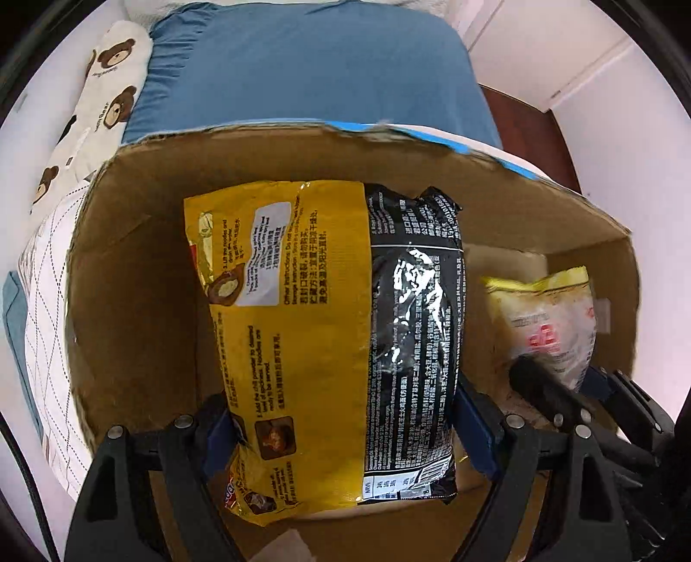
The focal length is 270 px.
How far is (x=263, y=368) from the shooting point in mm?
73

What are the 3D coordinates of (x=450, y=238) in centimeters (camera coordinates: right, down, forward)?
(3.4, -1.9, 8.2)

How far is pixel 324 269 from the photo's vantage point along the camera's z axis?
0.242 feet

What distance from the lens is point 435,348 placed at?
79 mm

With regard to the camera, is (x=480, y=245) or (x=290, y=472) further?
(x=480, y=245)

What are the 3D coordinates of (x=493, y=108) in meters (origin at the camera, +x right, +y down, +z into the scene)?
(0.917, -1.166, 1.177)

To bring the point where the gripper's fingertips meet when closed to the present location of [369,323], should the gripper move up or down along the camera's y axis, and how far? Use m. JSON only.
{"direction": "up", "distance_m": 0.027}

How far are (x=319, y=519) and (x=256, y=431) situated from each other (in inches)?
6.52

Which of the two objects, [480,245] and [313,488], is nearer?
[313,488]

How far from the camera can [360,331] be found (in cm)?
7.4

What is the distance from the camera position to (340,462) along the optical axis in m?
0.08

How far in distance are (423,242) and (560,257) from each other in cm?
22.0

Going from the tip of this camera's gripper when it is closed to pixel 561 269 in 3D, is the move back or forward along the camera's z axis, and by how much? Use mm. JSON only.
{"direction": "forward", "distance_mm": 65}

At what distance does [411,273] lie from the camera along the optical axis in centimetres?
7.6

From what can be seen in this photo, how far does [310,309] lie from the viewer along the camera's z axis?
7.3cm

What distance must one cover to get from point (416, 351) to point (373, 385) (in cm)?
1.6

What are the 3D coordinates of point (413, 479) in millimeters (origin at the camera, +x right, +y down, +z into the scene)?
(26, 71, 83)

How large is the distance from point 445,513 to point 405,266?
222 millimetres

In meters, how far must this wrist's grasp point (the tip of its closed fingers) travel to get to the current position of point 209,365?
0.10

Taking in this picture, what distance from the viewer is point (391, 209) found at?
82mm

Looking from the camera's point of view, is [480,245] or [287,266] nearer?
[287,266]

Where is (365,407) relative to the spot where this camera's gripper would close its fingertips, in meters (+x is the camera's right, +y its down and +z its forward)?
(0.006, -0.001, -0.054)

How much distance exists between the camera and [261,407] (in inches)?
2.88

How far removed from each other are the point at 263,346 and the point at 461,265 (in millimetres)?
67

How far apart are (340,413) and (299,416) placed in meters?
0.01
